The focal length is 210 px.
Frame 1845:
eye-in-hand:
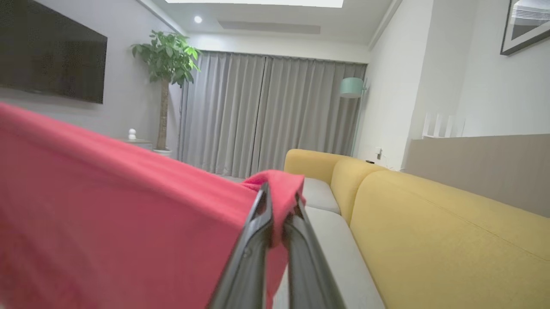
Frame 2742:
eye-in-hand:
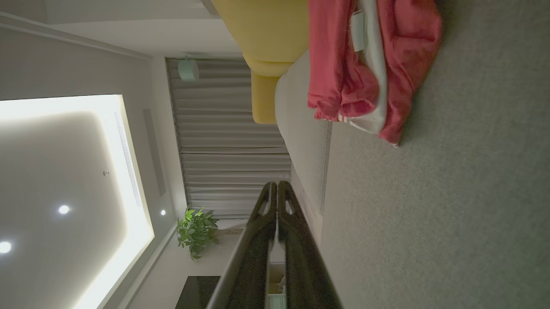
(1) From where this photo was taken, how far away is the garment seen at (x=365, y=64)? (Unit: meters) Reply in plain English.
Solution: 0.17 meters, roughly.
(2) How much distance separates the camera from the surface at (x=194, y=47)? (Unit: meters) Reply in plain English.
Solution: It's about 2.57 meters away.
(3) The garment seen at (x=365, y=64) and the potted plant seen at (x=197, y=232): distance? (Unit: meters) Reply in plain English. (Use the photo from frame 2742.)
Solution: It's about 3.55 meters.
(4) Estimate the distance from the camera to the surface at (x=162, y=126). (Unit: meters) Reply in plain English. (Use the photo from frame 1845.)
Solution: Roughly 2.98 meters.
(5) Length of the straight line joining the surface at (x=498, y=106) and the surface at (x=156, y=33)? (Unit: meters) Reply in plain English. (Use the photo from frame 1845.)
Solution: Straight line: 3.41 meters.
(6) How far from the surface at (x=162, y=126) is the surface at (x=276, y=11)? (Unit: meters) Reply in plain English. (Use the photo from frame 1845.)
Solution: About 2.17 meters.
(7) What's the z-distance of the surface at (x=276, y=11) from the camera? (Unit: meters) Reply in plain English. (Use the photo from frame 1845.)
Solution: Approximately 2.67 meters.
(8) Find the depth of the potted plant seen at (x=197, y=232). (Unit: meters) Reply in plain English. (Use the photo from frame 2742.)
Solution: That's 3.31 meters.
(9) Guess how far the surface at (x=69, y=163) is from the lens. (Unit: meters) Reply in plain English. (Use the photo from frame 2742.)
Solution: Approximately 2.03 meters.
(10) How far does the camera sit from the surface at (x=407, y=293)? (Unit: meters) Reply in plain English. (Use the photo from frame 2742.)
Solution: Maybe 0.17 meters.
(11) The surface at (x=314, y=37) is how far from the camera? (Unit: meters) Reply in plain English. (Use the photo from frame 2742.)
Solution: 0.22 meters.
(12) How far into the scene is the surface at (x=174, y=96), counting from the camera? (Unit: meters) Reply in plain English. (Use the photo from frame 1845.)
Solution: I'd estimate 3.43 meters.
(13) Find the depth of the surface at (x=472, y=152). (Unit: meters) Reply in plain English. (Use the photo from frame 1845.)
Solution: Looks like 0.83 meters.
